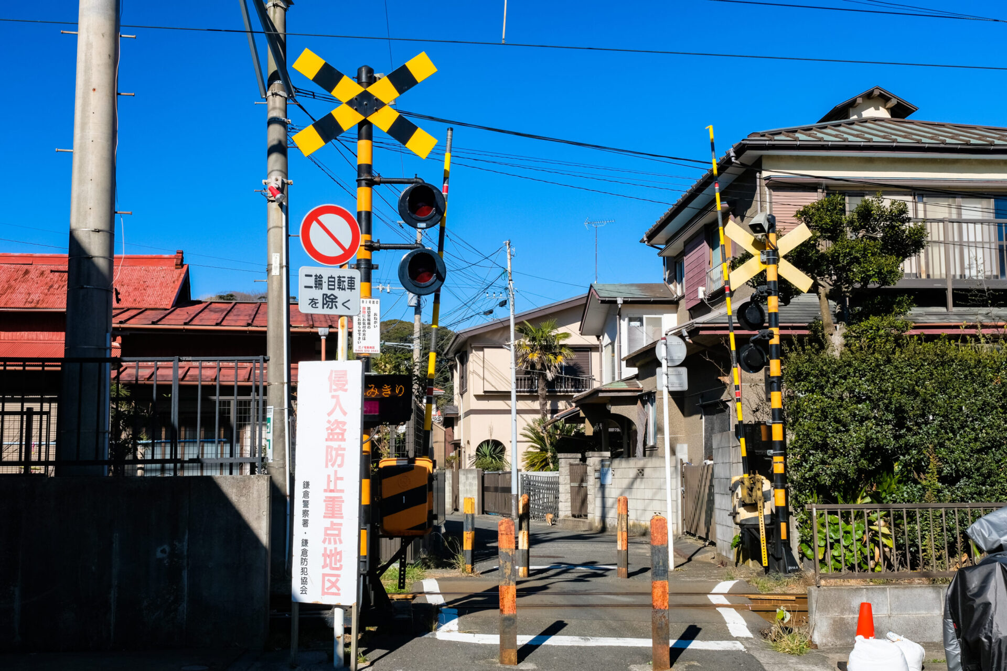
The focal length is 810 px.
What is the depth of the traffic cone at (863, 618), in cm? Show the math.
Edge pixels: (870, 603), (864, 637)
True size ≈ 25.1 cm
Size in pixels = sqrt((870 - 864)^2 + (637 - 603)^2) = 35 px
Depth = focal length * true size / size in pixels = 810 * 25.1 / 35 = 580.9 cm
